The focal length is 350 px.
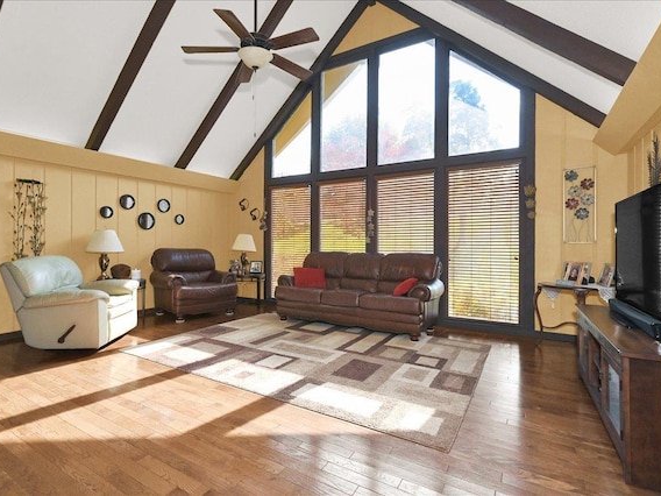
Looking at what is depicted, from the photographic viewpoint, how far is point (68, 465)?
1.80m

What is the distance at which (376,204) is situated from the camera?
5.82 m

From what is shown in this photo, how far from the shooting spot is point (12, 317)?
4259 millimetres

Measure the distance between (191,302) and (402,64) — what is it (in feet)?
16.3

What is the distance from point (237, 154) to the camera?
6950mm

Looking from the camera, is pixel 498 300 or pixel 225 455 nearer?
pixel 225 455

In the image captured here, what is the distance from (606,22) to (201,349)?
15.3 feet

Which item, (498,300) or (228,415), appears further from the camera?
(498,300)

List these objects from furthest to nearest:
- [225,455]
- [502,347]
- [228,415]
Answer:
[502,347] → [228,415] → [225,455]

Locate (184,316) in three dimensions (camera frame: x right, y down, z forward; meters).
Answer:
(-2.25, 1.05, 5.35)

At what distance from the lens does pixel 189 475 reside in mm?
1745

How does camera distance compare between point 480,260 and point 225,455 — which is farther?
point 480,260

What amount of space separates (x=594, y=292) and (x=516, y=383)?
1839 millimetres

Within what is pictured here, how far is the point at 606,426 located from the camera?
2209 millimetres

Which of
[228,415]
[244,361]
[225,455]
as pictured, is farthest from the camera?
[244,361]

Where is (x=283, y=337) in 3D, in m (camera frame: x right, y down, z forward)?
(-0.59, 1.10, 4.34)

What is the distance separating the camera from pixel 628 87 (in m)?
2.66

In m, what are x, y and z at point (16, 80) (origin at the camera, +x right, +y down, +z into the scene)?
(-3.52, -1.87, 3.84)

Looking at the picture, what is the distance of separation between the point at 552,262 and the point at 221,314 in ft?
15.8

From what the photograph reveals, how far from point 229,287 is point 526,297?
171 inches

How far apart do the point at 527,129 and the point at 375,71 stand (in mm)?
2600

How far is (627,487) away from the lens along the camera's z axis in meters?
1.74

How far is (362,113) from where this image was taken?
6050 millimetres
